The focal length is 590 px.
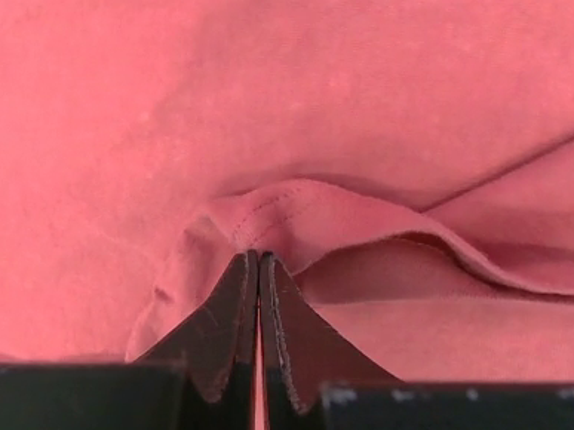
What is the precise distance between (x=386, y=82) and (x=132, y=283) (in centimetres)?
9.8

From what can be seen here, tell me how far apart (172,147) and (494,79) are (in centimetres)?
8.9

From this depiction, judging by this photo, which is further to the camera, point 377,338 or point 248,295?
point 377,338

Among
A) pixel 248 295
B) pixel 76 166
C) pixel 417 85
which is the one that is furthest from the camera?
pixel 76 166

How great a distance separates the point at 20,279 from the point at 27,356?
0.03m

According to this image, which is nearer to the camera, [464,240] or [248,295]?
[248,295]

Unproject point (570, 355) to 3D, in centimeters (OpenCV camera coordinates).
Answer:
(8.0, 4.0, 16.8)

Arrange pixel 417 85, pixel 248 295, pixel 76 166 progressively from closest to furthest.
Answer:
pixel 248 295 < pixel 417 85 < pixel 76 166

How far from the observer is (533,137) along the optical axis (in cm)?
15.3

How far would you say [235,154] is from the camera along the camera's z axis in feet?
0.54

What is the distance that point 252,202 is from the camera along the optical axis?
165 millimetres

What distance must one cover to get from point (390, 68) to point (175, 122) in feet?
0.20

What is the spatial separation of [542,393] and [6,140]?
0.17 meters

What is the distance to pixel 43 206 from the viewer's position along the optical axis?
0.586ft

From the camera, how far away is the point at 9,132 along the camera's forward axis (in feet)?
0.57

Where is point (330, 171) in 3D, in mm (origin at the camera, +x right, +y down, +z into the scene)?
(12, -12, 163)

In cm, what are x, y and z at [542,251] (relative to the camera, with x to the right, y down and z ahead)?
(6.9, 1.0, 16.0)

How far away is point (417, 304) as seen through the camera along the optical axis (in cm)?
17.0

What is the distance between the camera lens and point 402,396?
0.03 metres

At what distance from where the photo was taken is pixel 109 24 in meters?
0.16

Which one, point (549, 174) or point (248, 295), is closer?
point (248, 295)

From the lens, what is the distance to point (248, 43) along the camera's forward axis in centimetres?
15.5

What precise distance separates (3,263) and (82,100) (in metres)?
0.06
